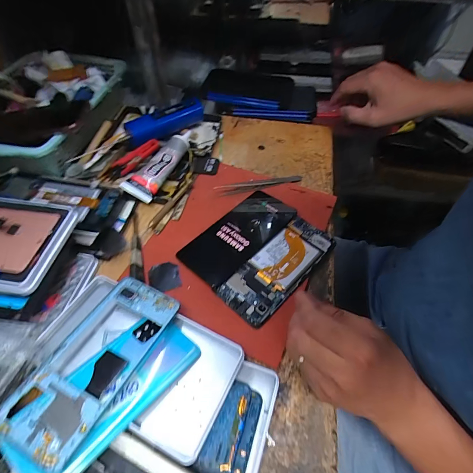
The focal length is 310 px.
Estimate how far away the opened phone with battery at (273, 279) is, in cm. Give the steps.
Edge pixels: (316, 228), (234, 311)
True size across the view ≈ 13.9 cm
Apparent size = sqrt((316 - 234)^2 + (311 - 228)^2) = 117 px
Distance = focal length * true size / apparent size = 310 * 13.9 / 117 = 36.8 cm
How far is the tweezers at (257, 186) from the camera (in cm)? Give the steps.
Edge pixels: (215, 191), (301, 177)
True size across the view ≈ 12.8 cm
Apparent size = sqrt((301 - 215)^2 + (191 - 177)^2) = 87 px
Distance = focal length * true size / apparent size = 310 * 12.8 / 87 = 45.6 cm
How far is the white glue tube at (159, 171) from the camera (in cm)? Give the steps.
Edge pixels: (123, 191), (190, 131)
True size across the view ≈ 13.1 cm
Apparent size = sqrt((190 - 123)^2 + (191 - 131)^2) = 90 px
Distance = focal length * true size / apparent size = 310 * 13.1 / 90 = 45.1 cm
